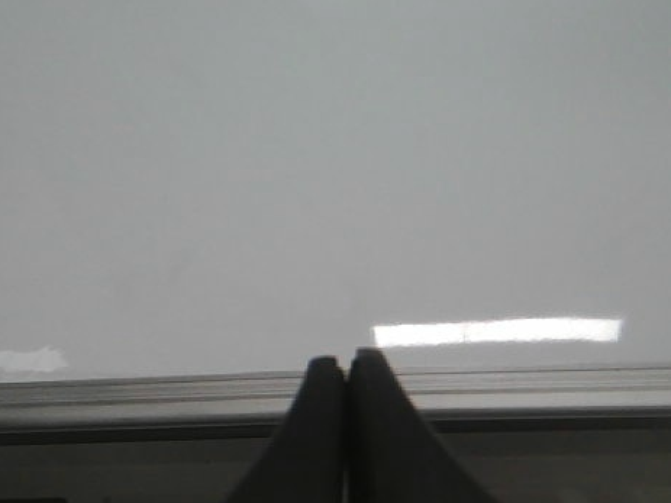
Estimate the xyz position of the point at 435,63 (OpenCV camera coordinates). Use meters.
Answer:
(0.045, -0.085, 0.314)

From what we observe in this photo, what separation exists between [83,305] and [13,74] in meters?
0.121

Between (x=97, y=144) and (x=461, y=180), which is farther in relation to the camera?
(x=97, y=144)

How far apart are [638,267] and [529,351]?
0.056 metres

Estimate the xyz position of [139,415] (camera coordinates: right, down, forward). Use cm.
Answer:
(-8.3, 7.0, 31.0)

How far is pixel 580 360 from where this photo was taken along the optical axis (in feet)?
0.956

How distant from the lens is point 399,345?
303 mm

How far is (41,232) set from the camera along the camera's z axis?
1.099 feet

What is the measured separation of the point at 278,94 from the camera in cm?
32.4

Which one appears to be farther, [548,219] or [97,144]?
[97,144]

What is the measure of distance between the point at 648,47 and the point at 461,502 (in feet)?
0.916

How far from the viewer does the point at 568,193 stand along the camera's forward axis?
0.982 feet

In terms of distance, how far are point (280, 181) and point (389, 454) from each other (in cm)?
24.4

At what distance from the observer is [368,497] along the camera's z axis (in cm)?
8.1

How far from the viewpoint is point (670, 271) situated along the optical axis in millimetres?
290

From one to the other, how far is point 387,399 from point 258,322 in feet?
0.721

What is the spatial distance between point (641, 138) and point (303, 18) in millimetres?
159

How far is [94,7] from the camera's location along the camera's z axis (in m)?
0.345

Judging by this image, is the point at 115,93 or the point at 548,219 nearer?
the point at 548,219

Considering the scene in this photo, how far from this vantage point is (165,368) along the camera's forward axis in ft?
1.038

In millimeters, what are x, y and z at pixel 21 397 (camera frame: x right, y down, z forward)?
(-138, 64, 322)
